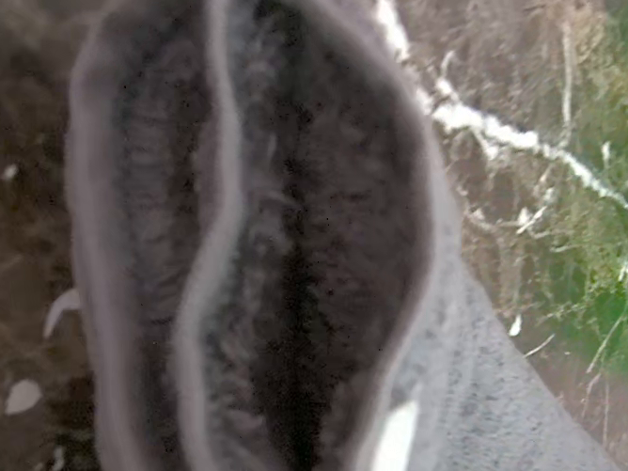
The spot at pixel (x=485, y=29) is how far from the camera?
approximately 0.210 m

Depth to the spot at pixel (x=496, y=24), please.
approximately 0.215 m

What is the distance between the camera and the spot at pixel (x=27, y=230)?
approximately 0.111 m

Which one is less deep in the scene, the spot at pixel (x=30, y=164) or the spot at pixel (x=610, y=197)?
the spot at pixel (x=30, y=164)

